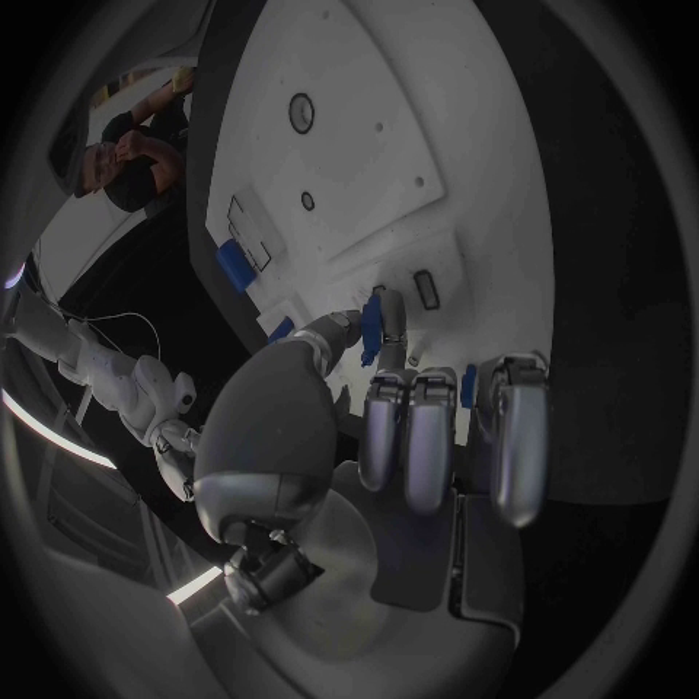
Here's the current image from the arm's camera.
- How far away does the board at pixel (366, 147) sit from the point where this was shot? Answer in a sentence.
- The board at pixel (366, 147) sits about 80 mm away.
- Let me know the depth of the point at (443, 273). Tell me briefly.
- Estimated at 102 mm.
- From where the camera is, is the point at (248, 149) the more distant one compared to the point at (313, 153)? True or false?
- true
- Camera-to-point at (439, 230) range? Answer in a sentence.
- It's about 95 mm away.
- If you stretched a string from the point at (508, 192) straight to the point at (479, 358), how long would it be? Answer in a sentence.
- It comes to 95 mm.
